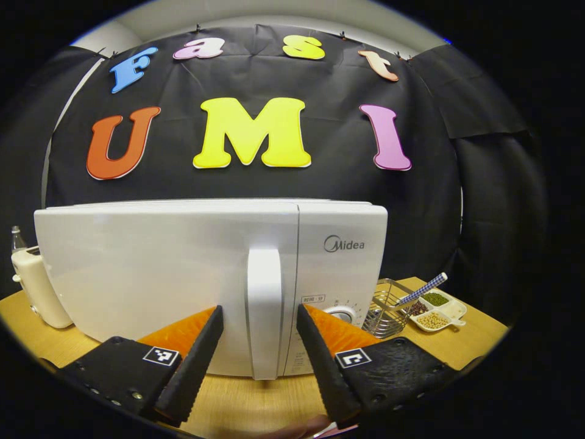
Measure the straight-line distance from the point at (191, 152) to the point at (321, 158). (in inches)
15.0
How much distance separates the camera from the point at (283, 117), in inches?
20.8
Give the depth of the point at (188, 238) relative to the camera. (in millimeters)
118
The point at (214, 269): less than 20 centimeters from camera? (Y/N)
Y
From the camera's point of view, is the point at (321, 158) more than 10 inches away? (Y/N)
Y
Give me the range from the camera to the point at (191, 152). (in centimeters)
47.7
